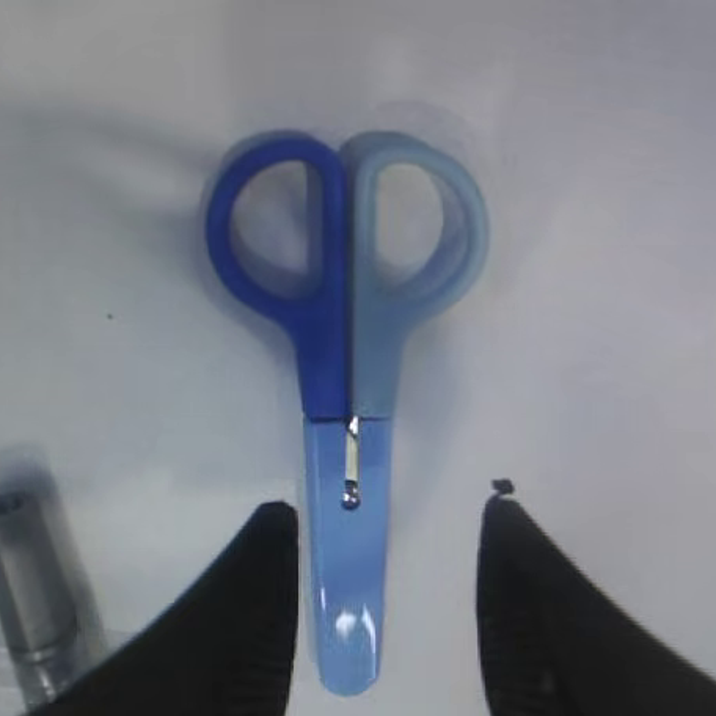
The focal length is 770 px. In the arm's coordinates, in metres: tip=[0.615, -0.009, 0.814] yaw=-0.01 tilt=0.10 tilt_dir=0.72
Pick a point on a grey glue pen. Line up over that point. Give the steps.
Grey glue pen: at (27, 589)
Spot straight below the gripper: (373, 443)
Error right in the image ~ -0.070 m
Error up in the image ~ -0.026 m
Image right, in the arm's axes = (cos(yaw), sin(yaw)) = (cos(-0.01), sin(-0.01)) = (1.000, -0.010)
Image up, in the arm's axes = (-sin(yaw), cos(yaw)) = (0.010, 1.000)
Move = error right * image right + error up * image up = -0.070 * (1.000, -0.010) + (-0.026) * (0.010, 1.000) = (-0.070, -0.025) m
New position = tip + move = (0.615, -0.009) + (-0.070, -0.025) = (0.545, -0.034) m
Length of the move = sqrt((-0.070)**2 + (-0.025)**2) = 0.074 m
Lined up before the move (within 0.02 m)? 0.074 >= 0.02, so no
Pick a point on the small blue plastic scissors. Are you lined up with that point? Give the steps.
Small blue plastic scissors: at (344, 393)
Spot straight below the gripper: (373, 443)
Error right in the image ~ -0.006 m
Error up in the image ~ 0.012 m
Image right, in the arm's axes = (cos(yaw), sin(yaw)) = (cos(-0.01), sin(-0.01)) = (1.000, -0.010)
Image up, in the arm's axes = (-sin(yaw), cos(yaw)) = (0.010, 1.000)
Move = error right * image right + error up * image up = -0.006 * (1.000, -0.010) + 0.012 * (0.010, 1.000) = (-0.006, 0.012) m
New position = tip + move = (0.615, -0.009) + (-0.006, 0.012) = (0.609, 0.003) m
Length of the move = sqrt((-0.006)**2 + 0.012**2) = 0.013 m
Lined up (within 0.02 m)? 0.013 < 0.02, so yes
